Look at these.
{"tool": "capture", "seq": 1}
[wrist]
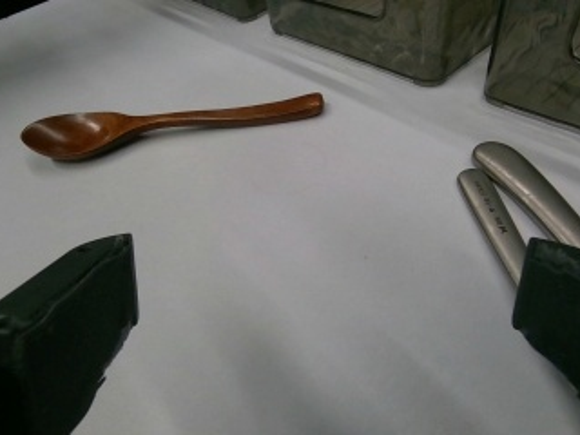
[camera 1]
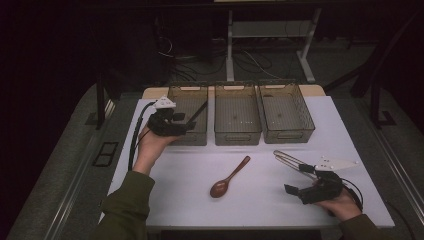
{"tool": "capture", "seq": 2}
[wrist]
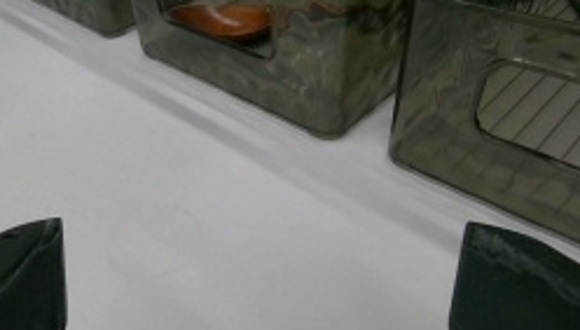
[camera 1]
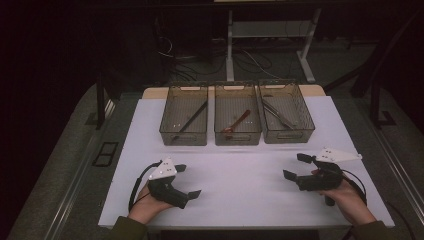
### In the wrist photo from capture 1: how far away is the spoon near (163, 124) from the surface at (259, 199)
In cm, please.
around 8.7 cm

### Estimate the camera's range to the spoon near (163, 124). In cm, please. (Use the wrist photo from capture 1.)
around 23.0 cm

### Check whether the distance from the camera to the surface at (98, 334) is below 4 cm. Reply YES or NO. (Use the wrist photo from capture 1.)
NO

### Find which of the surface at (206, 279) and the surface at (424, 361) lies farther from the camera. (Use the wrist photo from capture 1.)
the surface at (206, 279)

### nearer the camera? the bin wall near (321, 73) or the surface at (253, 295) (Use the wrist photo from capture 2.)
the surface at (253, 295)

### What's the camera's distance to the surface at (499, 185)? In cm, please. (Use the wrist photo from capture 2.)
around 20.6 cm

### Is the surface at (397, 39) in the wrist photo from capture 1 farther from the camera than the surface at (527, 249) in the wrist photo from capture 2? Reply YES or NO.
YES

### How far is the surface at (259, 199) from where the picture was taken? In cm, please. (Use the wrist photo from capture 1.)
around 18.8 cm

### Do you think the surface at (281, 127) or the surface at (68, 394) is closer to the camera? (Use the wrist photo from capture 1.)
the surface at (68, 394)

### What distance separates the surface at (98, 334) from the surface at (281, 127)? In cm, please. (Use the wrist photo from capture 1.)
around 16.9 cm

